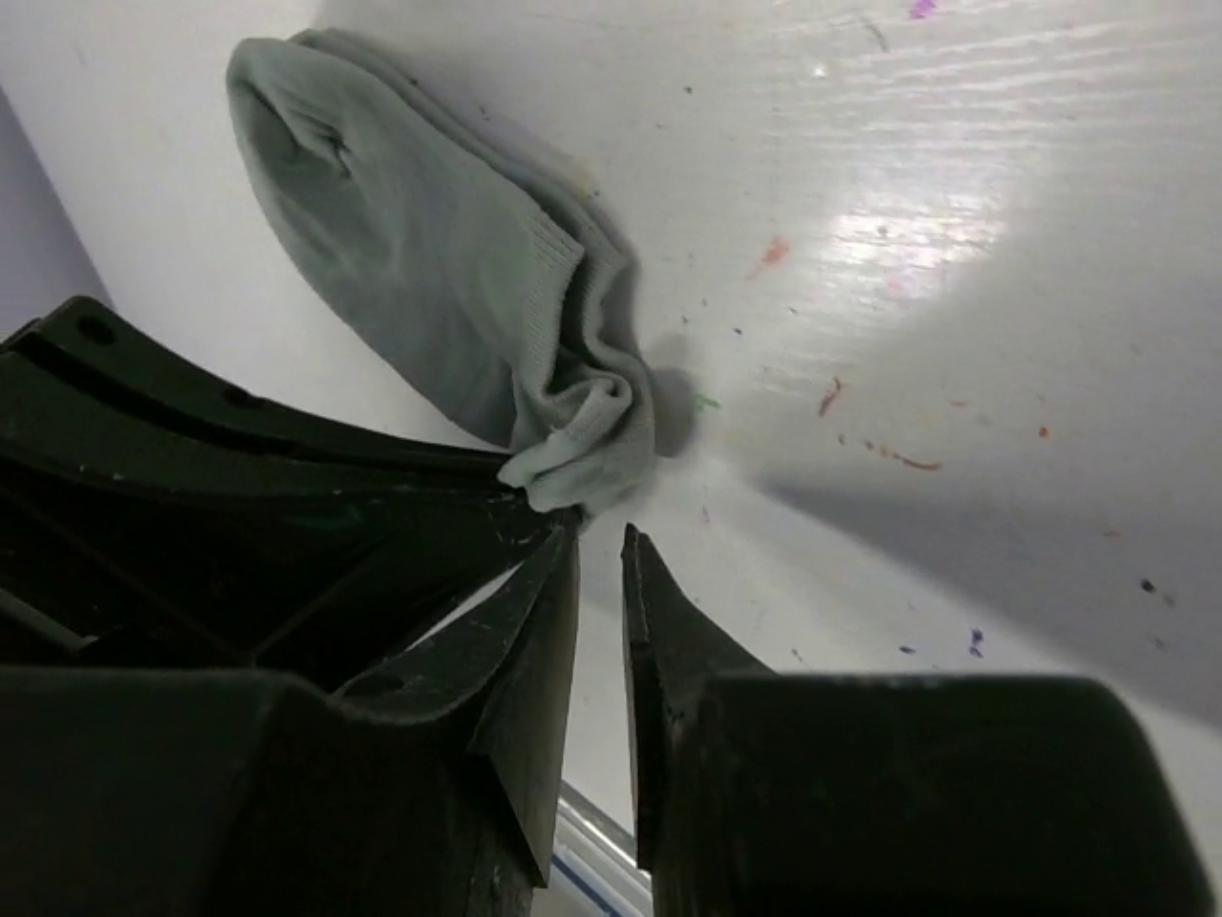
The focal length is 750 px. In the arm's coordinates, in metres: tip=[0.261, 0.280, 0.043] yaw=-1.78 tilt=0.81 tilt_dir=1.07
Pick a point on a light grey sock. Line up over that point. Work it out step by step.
Light grey sock: pixel (468, 268)
Going straight down, the gripper lands at: (706, 473)
Offset right in the picture ≈ -0.066 m
Offset up in the picture ≈ 0.032 m
Picture right, in the arm's axes = (cos(yaw), sin(yaw)) = (cos(-1.78), sin(-1.78)) = (-0.208, -0.978)
Picture up, in the arm's axes = (-sin(yaw), cos(yaw)) = (0.978, -0.208)
Move = offset right × picture right + offset up × picture up = -0.066 × (-0.208, -0.978) + 0.032 × (0.978, -0.208) = (0.045, 0.058) m
Goal = tip + move = (0.261, 0.280) + (0.045, 0.058) = (0.306, 0.338) m
Length of the move = √(0.045² + 0.058²) = 0.073 m
Lined up to begin with (within 0.02 m)? 0.073 ≥ 0.02, so no
